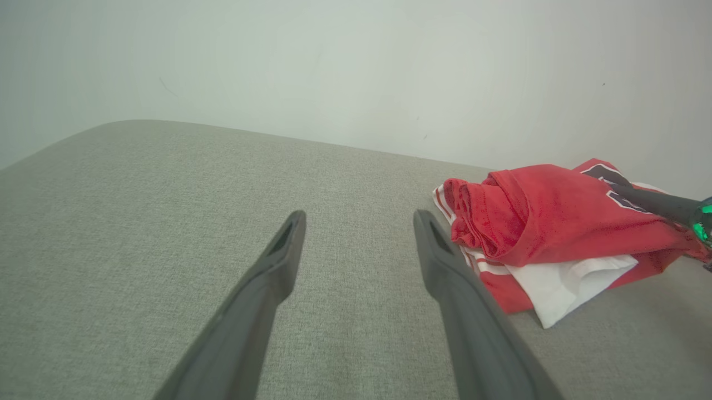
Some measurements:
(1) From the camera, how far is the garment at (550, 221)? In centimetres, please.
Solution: 24 cm.
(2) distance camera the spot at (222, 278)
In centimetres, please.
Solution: 21 cm.
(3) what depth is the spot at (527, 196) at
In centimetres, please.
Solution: 25 cm.
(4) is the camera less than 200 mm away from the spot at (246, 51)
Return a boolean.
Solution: False
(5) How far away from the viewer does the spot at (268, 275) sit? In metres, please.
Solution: 0.07 m.
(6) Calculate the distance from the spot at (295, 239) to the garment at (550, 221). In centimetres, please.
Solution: 25 cm.
